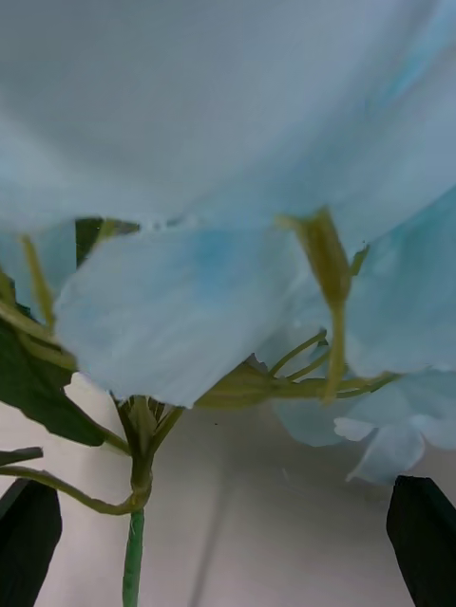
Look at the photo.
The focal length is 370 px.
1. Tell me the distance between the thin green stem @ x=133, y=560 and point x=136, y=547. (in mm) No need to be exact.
5
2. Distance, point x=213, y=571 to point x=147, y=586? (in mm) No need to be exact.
26
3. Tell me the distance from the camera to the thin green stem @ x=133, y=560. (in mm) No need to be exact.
126
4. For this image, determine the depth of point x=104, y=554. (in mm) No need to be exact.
138
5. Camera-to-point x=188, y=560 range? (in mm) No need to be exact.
128
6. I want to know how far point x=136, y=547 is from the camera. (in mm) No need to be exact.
126
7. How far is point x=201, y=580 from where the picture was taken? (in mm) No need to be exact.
126
